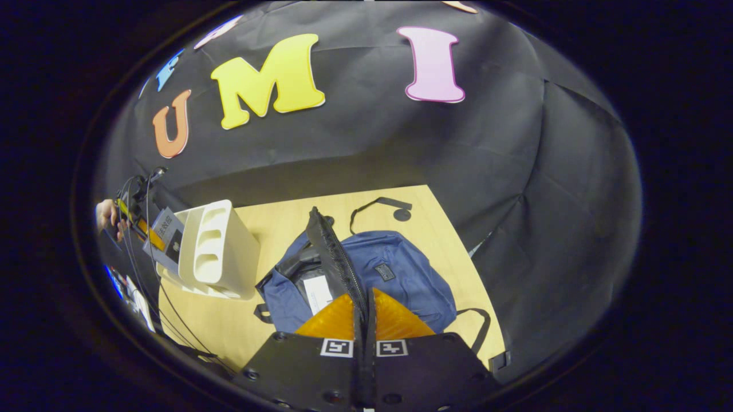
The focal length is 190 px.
Query: Of the spot at x=350, y=212 and the blue schoolbag at x=395, y=274, which one is farther from the camera?
Result: The spot at x=350, y=212.
Query: please estimate depth for the wooden table at x=275, y=223
Result: 597mm.
Query: Now determine: the spot at x=249, y=281 or the spot at x=436, y=316, which is farther from the camera?
Result: The spot at x=249, y=281.
Query: Estimate, in the real 3D scene, the distance from the wooden table at x=275, y=223 to the spot at x=249, y=281.
Result: 257mm.
Query: What's the depth to the pale book at x=318, y=293?
Result: 399mm.
Query: Would you say the spot at x=334, y=352 sits under 100mm away from the camera? Yes or no?
Result: Yes.
Query: Compute the depth of the spot at x=240, y=181 in camera coordinates.
Result: 564mm.
